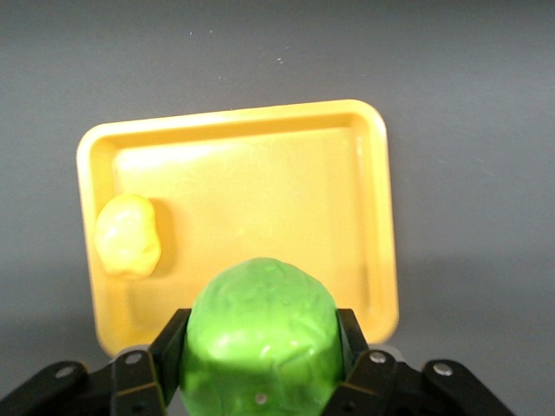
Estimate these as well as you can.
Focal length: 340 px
What is the distance between the camera and the point at (225, 48), in mm?
Approximately 373 mm.
How far does the camera sit from the tray at (260, 130), in mm?
Approximately 369 mm.
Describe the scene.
A black gripper holds a rounded, bumpy green object at the bottom of the view. Behind it, a yellow rectangular tray rests on a plain grey surface. A small, lumpy yellow object sits at the left side of the tray.
How far do you reckon the point at (225, 48) is from the tray at (260, 130), in mm?
Approximately 102 mm.
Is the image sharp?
No, it's slightly soft.
